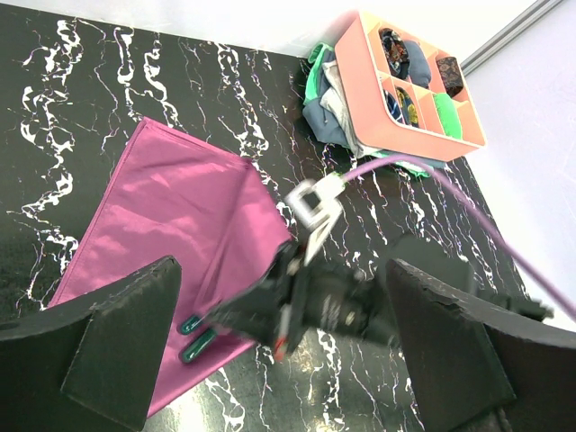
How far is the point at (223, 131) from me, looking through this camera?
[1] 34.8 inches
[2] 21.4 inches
[2]
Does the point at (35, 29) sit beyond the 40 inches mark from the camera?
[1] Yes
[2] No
[2]
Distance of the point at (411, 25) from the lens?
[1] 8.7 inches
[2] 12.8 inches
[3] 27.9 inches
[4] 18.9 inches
[3]
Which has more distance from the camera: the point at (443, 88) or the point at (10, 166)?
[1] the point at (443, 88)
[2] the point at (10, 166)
[1]
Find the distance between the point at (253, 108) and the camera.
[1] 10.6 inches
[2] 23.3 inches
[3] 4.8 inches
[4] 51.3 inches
[2]
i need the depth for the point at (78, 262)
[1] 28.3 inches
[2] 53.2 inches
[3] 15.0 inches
[3]
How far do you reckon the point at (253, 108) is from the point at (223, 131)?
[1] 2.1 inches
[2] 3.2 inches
[2]
